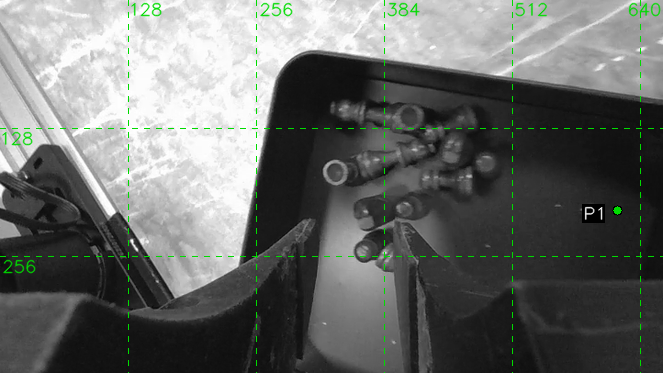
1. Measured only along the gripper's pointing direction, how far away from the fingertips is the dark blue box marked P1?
32 mm
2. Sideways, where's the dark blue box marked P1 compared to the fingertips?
right: 126 mm
